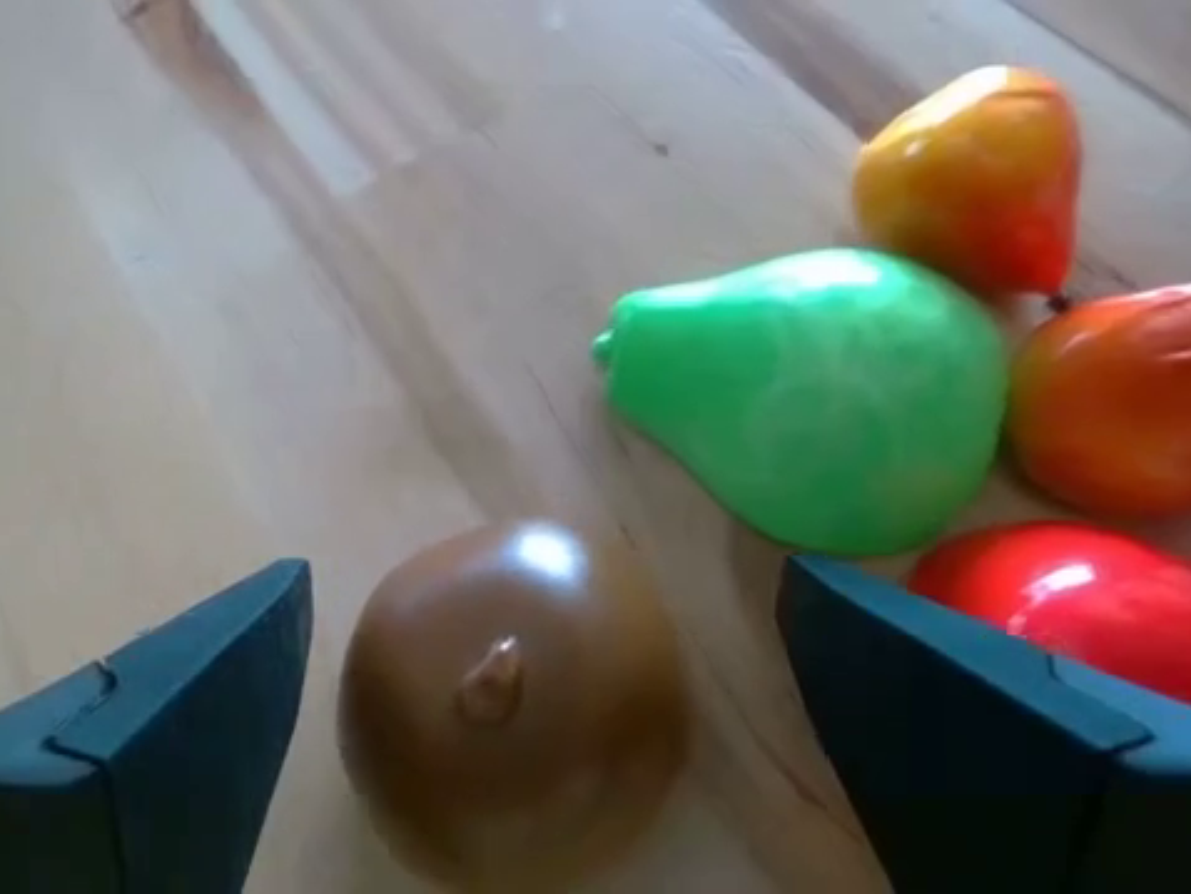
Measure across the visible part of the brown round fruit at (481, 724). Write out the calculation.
Actual size ≈ 4.3 cm
Edges: (358, 786), (672, 629)
Size in the image = √((672 − 358)² + (786 − 629)²) = 351 px
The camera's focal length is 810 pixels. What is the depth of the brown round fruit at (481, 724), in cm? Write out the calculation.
Depth = focal length × actual size ÷ size in the image = 810 × 4.3 ÷ 351 = 9.9 cm
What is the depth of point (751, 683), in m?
0.12
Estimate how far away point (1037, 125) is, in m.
0.12
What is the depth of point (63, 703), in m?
0.07
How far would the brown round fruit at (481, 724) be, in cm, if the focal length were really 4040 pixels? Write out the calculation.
Depth = focal length × actual size ÷ size in the image = 4040 × 4.3 ÷ 351 = 49.5 cm
